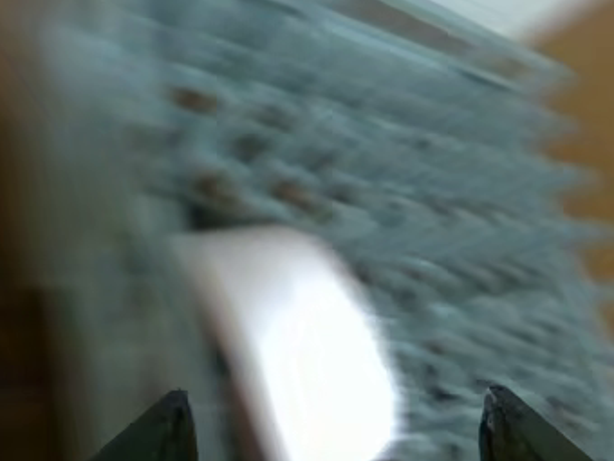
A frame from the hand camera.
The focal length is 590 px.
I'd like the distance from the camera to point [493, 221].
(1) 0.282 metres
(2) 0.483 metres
(2)
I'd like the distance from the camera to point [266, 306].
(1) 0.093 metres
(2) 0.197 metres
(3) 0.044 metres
(2)
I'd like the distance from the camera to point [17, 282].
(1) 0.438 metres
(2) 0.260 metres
(2)
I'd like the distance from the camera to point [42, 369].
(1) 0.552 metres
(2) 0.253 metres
(2)
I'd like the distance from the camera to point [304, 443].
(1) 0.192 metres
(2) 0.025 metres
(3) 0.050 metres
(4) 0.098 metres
(1)
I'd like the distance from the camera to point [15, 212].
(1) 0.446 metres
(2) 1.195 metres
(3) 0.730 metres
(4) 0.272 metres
(4)
